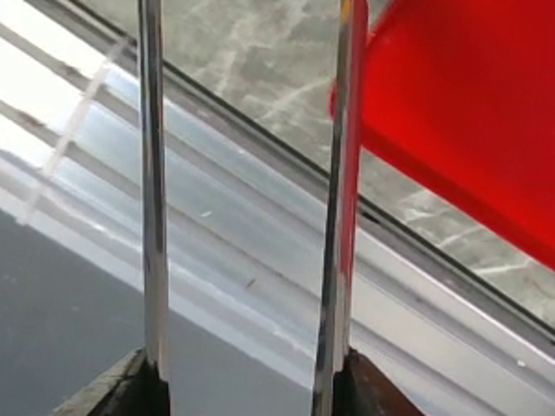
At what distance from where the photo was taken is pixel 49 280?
1.087ft

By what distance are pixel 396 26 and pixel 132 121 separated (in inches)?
4.16

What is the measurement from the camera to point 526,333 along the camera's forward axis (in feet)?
1.052

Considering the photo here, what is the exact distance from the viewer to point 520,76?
0.261m

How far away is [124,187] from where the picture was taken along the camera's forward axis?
302 millimetres

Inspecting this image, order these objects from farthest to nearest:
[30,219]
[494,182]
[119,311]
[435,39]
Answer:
[119,311] → [30,219] → [494,182] → [435,39]

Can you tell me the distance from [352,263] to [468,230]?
5.0 centimetres

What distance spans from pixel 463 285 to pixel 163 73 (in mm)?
152

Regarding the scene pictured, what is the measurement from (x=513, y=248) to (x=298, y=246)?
0.290ft

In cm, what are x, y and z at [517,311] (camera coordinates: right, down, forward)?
(10.5, 4.5, 31.5)

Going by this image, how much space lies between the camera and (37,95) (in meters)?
0.285

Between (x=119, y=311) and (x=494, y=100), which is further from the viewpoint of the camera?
(x=119, y=311)

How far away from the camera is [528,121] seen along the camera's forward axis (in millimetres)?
269

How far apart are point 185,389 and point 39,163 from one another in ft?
0.441

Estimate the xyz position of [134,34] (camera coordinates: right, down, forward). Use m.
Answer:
(-0.052, -0.062, 0.270)

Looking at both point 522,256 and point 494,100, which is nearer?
point 494,100

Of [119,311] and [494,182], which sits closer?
[494,182]

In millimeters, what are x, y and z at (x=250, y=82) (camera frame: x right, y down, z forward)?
(-10, -46, 274)

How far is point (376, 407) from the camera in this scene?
0.107 meters

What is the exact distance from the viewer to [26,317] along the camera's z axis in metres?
0.345

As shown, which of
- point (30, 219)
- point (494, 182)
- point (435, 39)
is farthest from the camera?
point (30, 219)

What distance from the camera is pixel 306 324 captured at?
33.0 cm

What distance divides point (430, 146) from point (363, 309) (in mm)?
83
